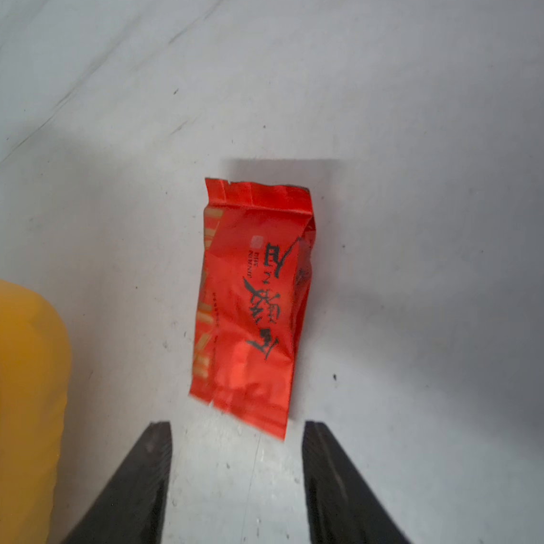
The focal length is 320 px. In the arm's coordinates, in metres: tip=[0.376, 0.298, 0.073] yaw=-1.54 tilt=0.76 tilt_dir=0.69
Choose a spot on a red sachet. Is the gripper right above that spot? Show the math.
Red sachet: pixel (259, 220)
Going straight down, the gripper lands at: (305, 393)
Error right in the picture ~ -0.012 m
Error up in the picture ~ 0.070 m
Picture right, in the arm's axes = (cos(yaw), sin(yaw)) = (cos(-1.54), sin(-1.54)) = (0.031, -1.000)
Picture up, in the arm's axes = (-sin(yaw), cos(yaw)) = (1.000, 0.031)
Move = error right * picture right + error up * picture up = -0.012 * (0.031, -1.000) + 0.070 * (1.000, 0.031) = (0.070, 0.014) m
New position = tip + move = (0.376, 0.298) + (0.070, 0.014) = (0.446, 0.312) m
Length of the move = sqrt(0.070**2 + 0.014**2) = 0.071 m
Lined up (within 0.02 m)? 0.071 >= 0.02, so no
